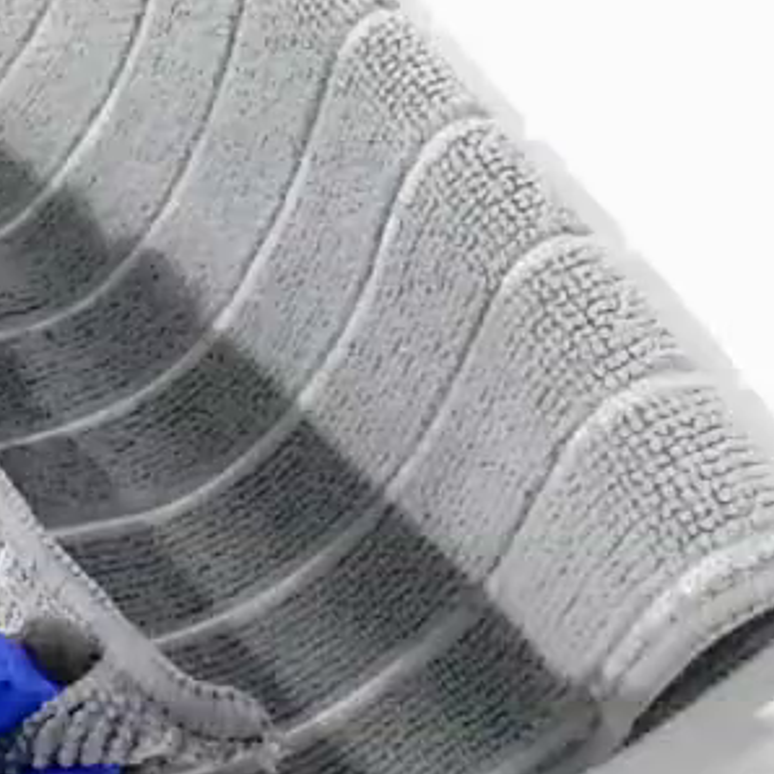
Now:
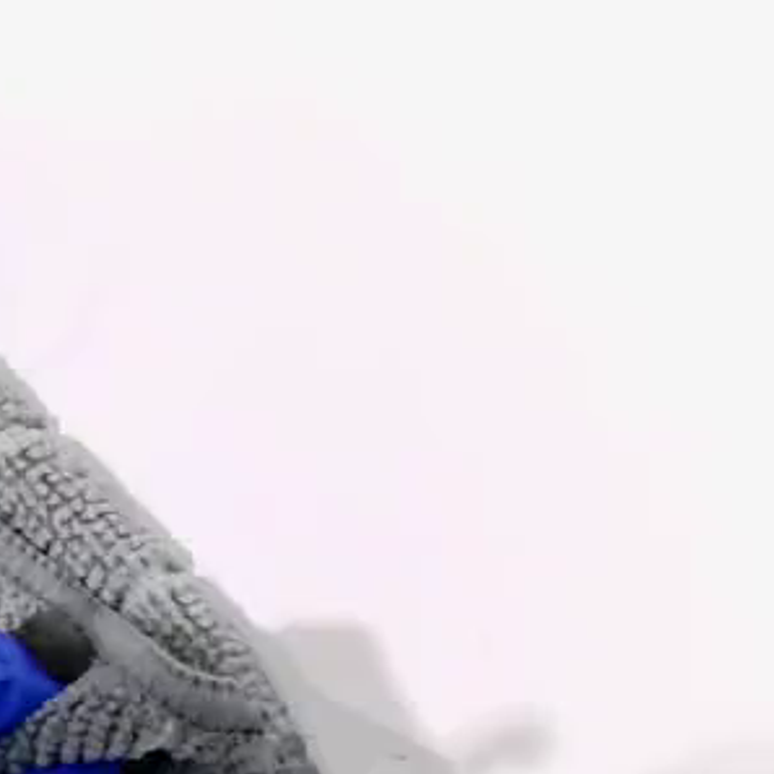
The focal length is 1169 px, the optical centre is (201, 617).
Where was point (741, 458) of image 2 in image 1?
out of view
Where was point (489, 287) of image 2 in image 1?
out of view
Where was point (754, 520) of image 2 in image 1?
out of view
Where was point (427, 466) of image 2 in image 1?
out of view
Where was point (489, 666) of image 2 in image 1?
out of view
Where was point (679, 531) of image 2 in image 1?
out of view
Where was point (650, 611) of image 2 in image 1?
out of view
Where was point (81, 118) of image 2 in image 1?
out of view
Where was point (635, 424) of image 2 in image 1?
out of view
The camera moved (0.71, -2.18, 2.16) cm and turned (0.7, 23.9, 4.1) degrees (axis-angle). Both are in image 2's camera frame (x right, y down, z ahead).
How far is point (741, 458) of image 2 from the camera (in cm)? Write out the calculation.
Match in image 1: out of view, so can't triangulate
Depth ≈ 11.8 cm
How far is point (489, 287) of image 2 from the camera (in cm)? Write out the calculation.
Match in image 1: out of view, so can't triangulate
Depth ≈ 12.4 cm
